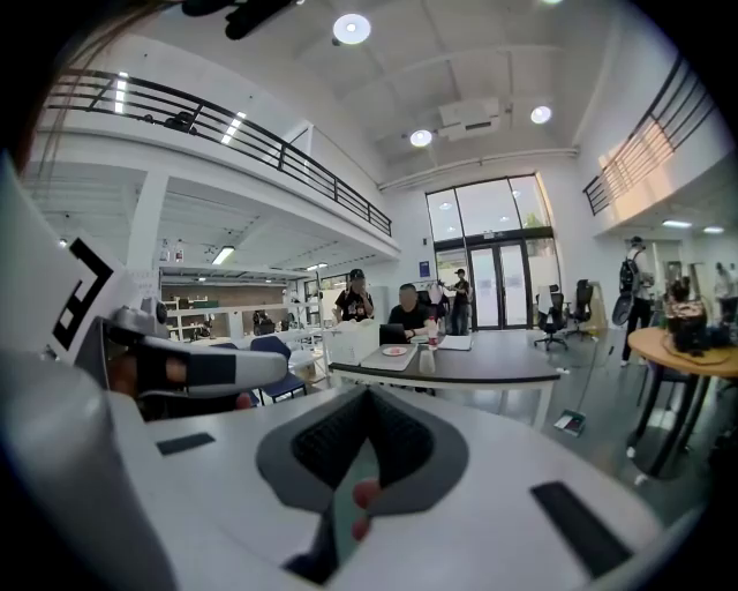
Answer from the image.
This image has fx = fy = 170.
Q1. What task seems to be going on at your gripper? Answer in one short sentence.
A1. The gripper's jaws seem to be holding or closing around a thin, greenish-grey object.

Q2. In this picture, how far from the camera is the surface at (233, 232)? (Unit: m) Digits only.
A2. 2.67

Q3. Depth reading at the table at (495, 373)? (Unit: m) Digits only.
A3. 0.66

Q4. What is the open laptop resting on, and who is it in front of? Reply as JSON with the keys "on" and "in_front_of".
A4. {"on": "long dark-topped table", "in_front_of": "seated person in a dark shirt"}

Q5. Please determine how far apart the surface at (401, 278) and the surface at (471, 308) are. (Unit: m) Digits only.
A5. 2.12

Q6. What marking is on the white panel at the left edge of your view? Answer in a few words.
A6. A bold black angular marking

